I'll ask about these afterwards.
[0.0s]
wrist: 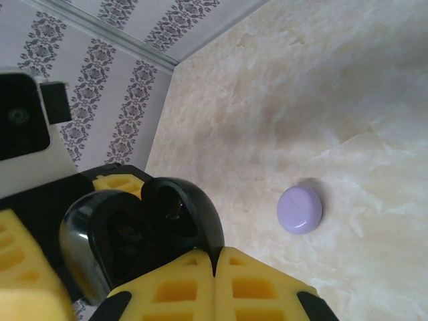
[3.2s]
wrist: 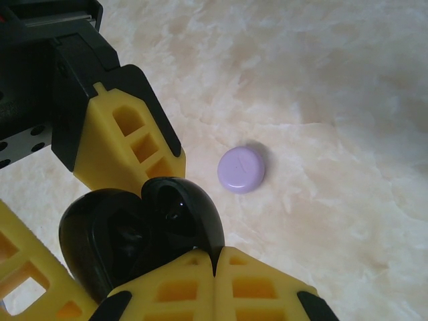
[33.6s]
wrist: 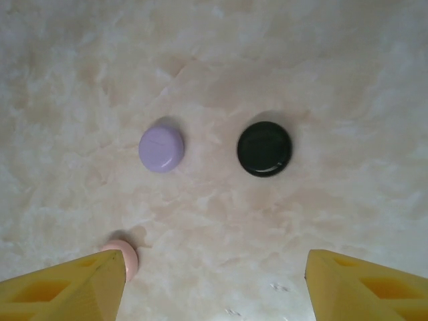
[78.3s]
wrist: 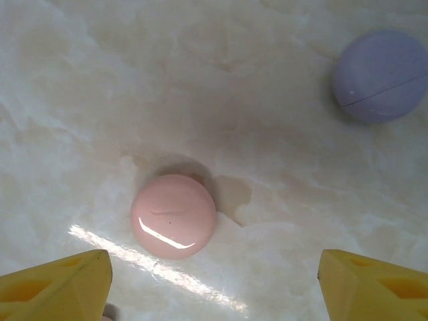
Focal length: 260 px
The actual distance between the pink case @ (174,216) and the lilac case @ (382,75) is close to 13.5 centimeters.
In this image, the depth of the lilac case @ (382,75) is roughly 13.6 centimeters.
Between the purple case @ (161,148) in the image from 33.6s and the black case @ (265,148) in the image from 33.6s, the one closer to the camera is the black case.
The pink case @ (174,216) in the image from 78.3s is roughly 4.8 centimeters across.
